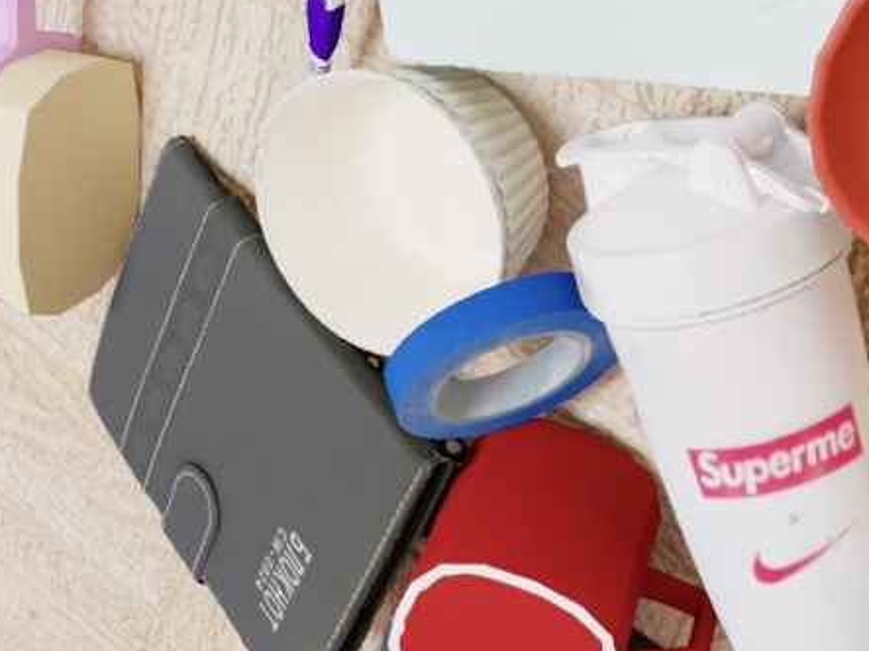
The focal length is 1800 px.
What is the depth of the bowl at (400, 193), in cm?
70.0
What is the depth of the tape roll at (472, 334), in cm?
67.2
